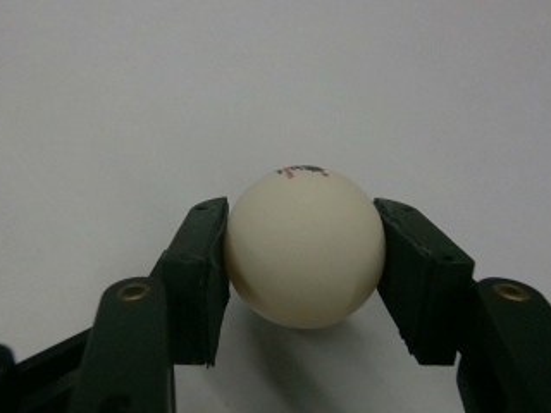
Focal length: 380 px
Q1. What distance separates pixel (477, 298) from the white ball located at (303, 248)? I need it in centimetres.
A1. around 3.2 cm

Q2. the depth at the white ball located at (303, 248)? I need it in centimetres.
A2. around 7.2 cm

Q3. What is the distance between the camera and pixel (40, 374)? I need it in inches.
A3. around 2.4 in

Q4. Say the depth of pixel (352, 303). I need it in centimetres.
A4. around 7.7 cm

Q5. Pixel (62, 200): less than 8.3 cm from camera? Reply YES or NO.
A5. NO

